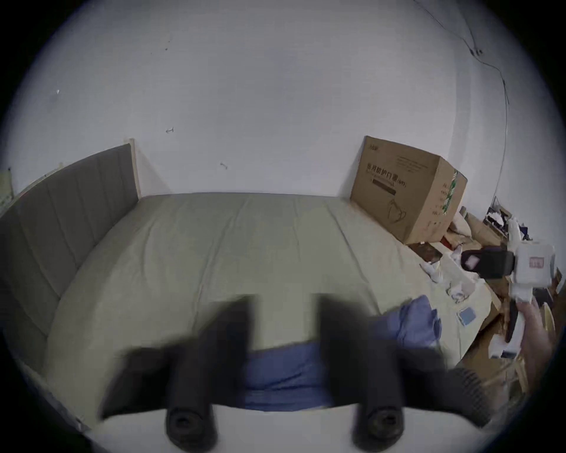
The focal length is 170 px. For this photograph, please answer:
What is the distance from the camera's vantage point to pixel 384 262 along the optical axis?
0.584 m

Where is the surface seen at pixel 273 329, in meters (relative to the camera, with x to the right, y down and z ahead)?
(-0.022, 0.230, 0.331)

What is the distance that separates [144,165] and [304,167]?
3.379 feet

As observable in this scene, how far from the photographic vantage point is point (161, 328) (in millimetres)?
267

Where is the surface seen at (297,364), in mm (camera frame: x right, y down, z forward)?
(29, 276, 263)

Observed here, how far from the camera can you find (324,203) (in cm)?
103.2

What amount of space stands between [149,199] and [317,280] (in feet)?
3.358

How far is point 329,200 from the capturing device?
1103 millimetres

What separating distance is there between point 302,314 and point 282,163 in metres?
0.863

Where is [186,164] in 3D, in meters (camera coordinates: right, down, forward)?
(-0.574, -0.372, 0.840)

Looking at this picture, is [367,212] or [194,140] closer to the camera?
[194,140]

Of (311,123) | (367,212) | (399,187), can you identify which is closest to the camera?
(399,187)

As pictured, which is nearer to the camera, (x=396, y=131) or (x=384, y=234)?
(x=384, y=234)

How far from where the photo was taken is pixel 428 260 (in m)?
0.636

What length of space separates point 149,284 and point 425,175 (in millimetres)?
1168

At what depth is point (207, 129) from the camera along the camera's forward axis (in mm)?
772

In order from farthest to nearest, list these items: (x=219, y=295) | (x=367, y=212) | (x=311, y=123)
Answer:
(x=367, y=212), (x=311, y=123), (x=219, y=295)

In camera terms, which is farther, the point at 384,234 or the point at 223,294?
the point at 384,234

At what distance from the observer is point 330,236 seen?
699 mm

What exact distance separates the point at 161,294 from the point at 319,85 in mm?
1228

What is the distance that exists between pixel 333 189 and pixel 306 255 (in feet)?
2.484

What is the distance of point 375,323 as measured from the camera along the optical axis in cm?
35.8

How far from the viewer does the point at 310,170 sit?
105.5 cm
